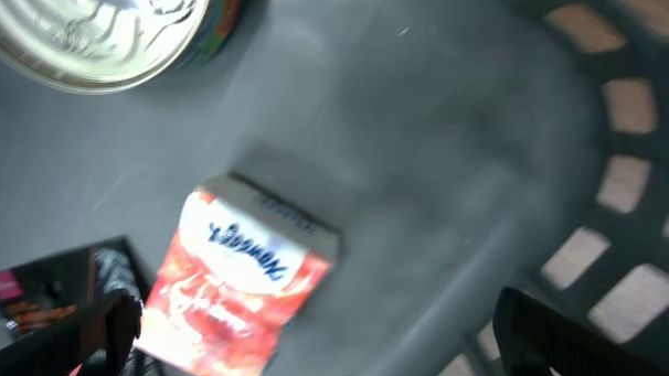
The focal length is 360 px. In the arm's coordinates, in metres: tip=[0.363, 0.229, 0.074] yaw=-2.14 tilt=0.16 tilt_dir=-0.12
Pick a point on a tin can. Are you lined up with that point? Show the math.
Tin can: pixel (91, 35)
Going straight down, the gripper lands at: (320, 242)
Offset right in the image ~ -0.082 m
Offset up in the image ~ 0.070 m
Image right, in the arm's axes = (cos(yaw), sin(yaw)) = (cos(-2.14), sin(-2.14)) = (-0.539, -0.842)
Image up, in the arm's axes = (-sin(yaw), cos(yaw)) = (0.842, -0.539)
Move = offset right * image right + offset up * image up = -0.082 * (-0.539, -0.842) + 0.070 * (0.842, -0.539) = (0.103, 0.031) m
Target = tip + move = (0.363, 0.229) + (0.103, 0.031) = (0.466, 0.260) m
Distance to move = sqrt(0.103**2 + 0.031**2) = 0.108 m
Lined up (within 0.02 m)? 0.108 >= 0.02, so no
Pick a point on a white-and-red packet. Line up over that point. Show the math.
White-and-red packet: pixel (251, 257)
Going straight down, the gripper lands at: (320, 242)
Offset right in the image ~ -0.024 m
Offset up in the image ~ -0.003 m
Image right, in the arm's axes = (cos(yaw), sin(yaw)) = (cos(-2.14), sin(-2.14)) = (-0.539, -0.842)
Image up, in the arm's axes = (-sin(yaw), cos(yaw)) = (0.842, -0.539)
Move = offset right * image right + offset up * image up = -0.024 * (-0.539, -0.842) + (-0.003) * (0.842, -0.539) = (0.010, 0.022) m
Target = tip + move = (0.363, 0.229) + (0.010, 0.022) = (0.373, 0.251) m
Distance to move = sqrt(0.010**2 + 0.022**2) = 0.024 m
Lined up already (within 0.02 m)? 0.024 >= 0.02, so no
